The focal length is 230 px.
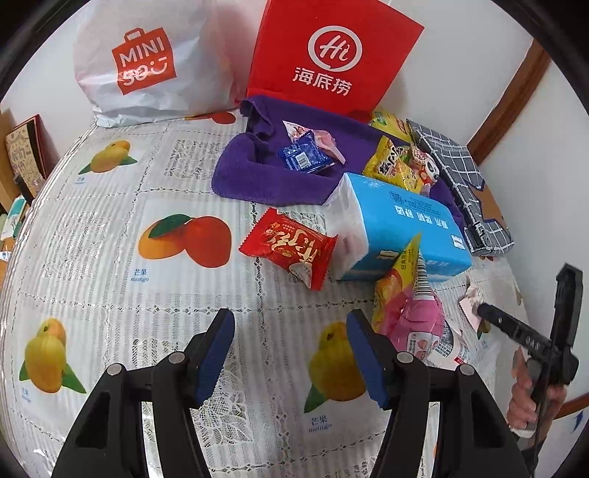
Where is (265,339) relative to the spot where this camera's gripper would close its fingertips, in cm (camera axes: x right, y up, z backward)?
(-1.8, -2.6, -2.4)

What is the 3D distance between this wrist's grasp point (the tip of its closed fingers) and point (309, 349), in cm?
4.8

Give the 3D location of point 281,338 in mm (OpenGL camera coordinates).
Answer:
(-7, -61, -159)

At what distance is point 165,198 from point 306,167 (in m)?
0.153

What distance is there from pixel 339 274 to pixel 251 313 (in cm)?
8.2

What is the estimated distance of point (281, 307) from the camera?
0.563 feet

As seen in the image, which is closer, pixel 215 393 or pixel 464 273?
pixel 215 393

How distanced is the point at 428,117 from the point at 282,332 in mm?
639

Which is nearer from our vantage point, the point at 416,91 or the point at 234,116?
the point at 234,116

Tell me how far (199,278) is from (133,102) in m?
0.291

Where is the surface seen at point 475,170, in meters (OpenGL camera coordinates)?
(0.492, 0.225, -0.417)

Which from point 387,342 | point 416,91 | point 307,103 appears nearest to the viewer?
point 387,342

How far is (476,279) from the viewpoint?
0.271 m

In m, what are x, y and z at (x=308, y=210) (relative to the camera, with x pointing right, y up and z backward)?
(0.019, 0.047, -0.232)

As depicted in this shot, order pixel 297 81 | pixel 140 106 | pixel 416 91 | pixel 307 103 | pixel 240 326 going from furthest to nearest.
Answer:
pixel 416 91 → pixel 307 103 → pixel 297 81 → pixel 140 106 → pixel 240 326

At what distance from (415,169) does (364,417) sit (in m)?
0.323

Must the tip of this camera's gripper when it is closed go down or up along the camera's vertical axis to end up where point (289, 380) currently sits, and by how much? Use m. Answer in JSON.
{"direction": "down", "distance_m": 0.053}

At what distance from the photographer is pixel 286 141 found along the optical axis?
0.293 metres

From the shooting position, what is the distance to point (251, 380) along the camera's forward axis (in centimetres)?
13.5

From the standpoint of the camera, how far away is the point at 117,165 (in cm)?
19.7

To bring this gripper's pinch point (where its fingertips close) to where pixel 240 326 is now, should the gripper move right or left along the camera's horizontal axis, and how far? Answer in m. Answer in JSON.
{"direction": "left", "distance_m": 0.035}

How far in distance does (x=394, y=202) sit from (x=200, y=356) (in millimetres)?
189

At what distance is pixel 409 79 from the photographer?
350 mm

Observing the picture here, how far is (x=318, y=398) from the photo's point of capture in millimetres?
136

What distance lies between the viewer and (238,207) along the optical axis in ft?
0.693

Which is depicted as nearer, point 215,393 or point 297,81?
point 215,393

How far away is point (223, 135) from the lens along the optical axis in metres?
0.271
